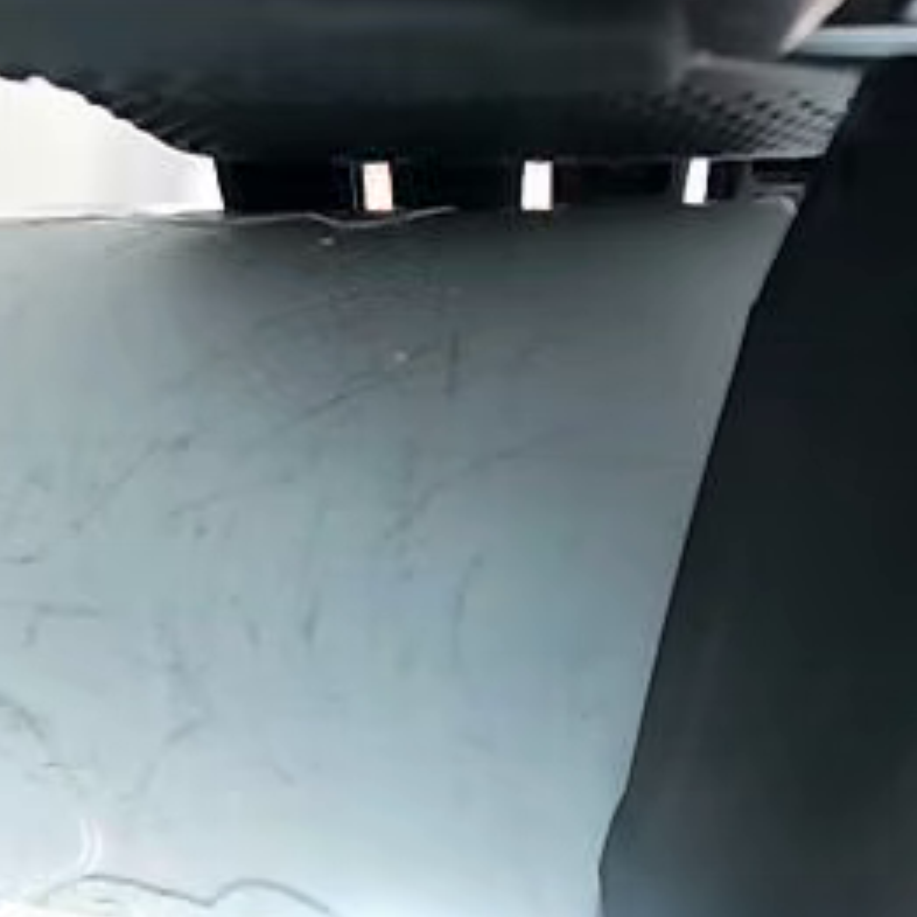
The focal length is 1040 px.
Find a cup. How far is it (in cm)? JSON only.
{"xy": [166, 547], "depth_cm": 7.6}
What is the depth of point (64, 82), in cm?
6.8
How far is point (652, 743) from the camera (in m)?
0.063
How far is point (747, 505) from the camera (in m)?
0.058
